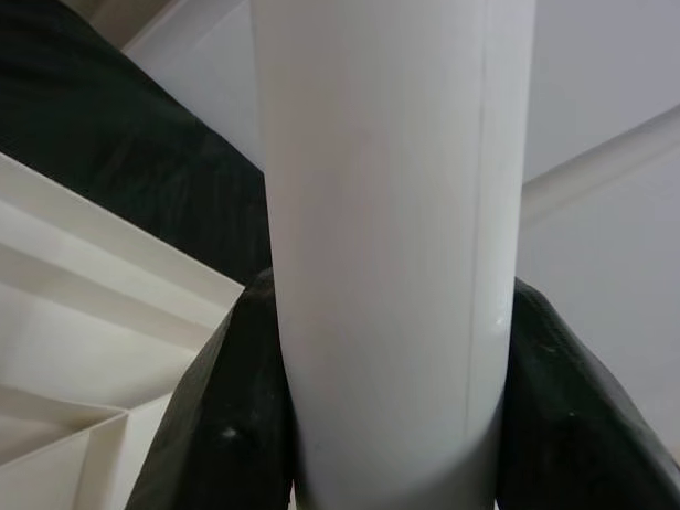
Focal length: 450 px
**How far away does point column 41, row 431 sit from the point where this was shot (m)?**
0.219 m

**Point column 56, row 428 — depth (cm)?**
22.6 cm

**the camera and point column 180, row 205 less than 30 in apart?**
Yes

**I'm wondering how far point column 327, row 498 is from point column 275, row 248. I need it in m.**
0.036 m

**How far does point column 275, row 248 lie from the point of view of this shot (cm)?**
6.3 cm

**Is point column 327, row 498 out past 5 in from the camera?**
No

